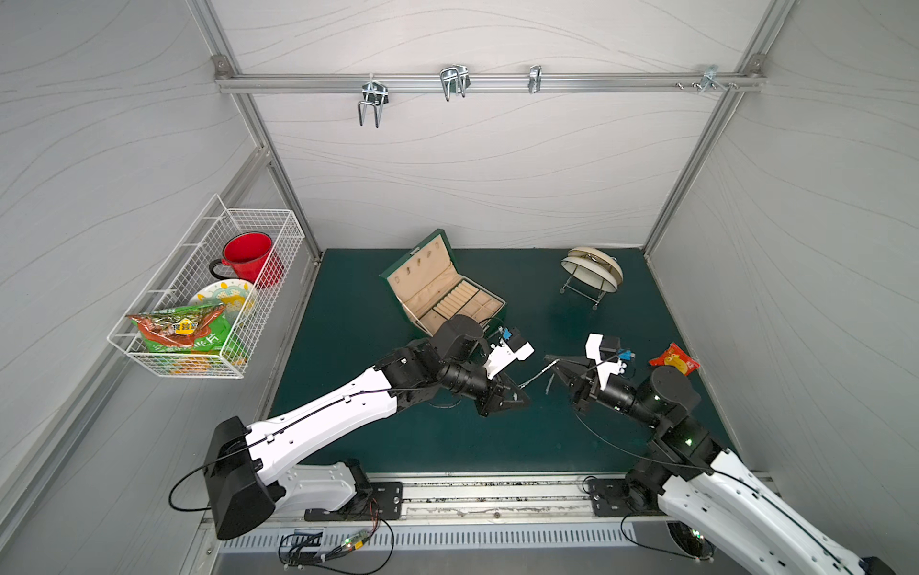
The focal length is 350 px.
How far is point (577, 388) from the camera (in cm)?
61.8
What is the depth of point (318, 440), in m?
0.443
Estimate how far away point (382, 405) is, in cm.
48.3
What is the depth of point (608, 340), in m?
0.551
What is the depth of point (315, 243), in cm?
121.9
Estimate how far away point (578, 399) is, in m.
0.607
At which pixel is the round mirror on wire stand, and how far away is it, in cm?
(594, 273), 94.2 cm
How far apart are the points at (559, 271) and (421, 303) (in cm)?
43.8
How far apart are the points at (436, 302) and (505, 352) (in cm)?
45.5
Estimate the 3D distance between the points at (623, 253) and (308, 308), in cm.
108.4
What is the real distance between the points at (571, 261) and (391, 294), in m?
0.505
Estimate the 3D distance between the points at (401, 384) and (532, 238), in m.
0.857
